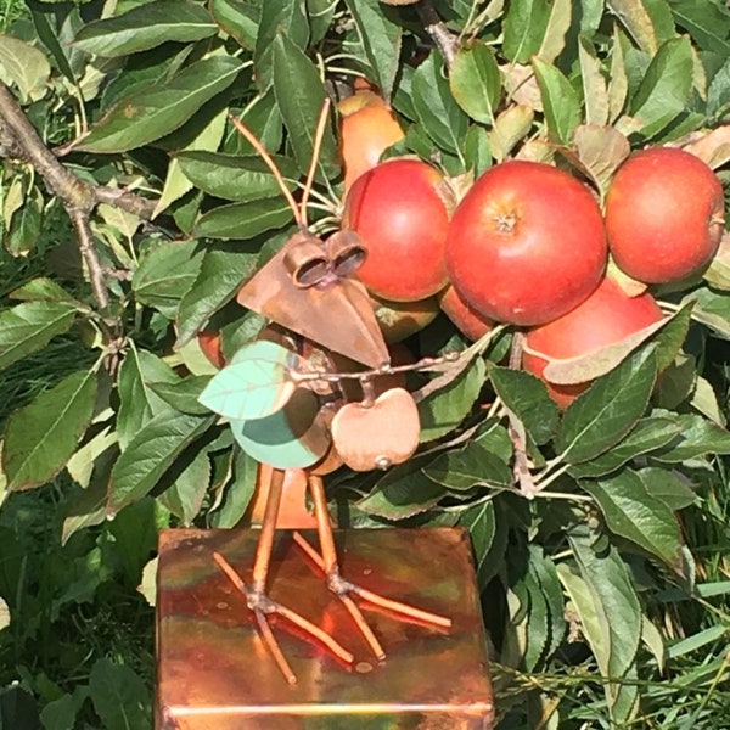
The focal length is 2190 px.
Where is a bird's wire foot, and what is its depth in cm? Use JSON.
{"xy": [369, 597], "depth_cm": 100.8}
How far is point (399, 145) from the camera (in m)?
1.139
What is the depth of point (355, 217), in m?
1.061
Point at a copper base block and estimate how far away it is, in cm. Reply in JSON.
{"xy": [325, 686], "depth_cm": 95.7}
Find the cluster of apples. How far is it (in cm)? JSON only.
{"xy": [526, 239], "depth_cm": 101.8}
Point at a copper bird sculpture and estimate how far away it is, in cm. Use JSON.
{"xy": [331, 327], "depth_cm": 93.8}
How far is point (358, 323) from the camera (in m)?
0.938
